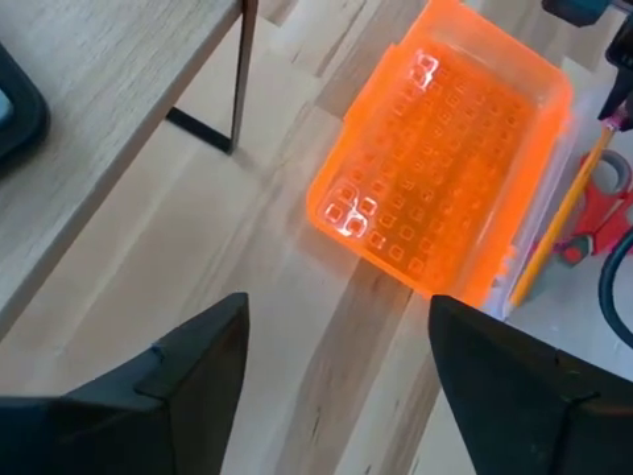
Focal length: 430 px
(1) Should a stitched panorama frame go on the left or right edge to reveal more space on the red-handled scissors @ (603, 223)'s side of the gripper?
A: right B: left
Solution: A
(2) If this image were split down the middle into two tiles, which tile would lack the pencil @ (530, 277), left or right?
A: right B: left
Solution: B
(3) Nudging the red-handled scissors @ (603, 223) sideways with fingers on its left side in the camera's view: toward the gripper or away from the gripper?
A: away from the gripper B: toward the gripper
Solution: A
